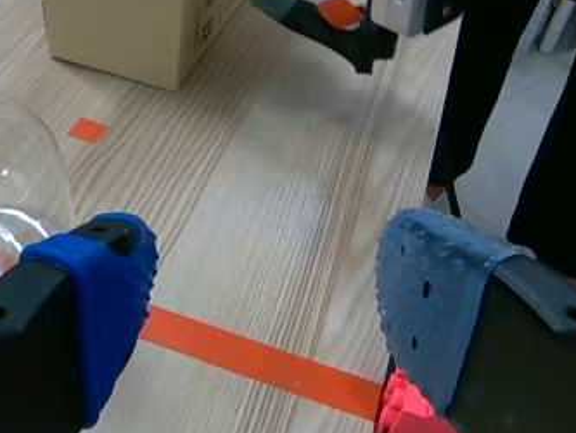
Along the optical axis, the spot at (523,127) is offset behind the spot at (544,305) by 166.8 centimeters.
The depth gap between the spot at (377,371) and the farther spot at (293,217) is 6.0 centimeters.
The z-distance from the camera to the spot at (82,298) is 11.3 centimeters.
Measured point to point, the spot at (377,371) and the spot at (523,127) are 157.1 centimeters apart.
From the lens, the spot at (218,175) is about 40.1 centimeters away.
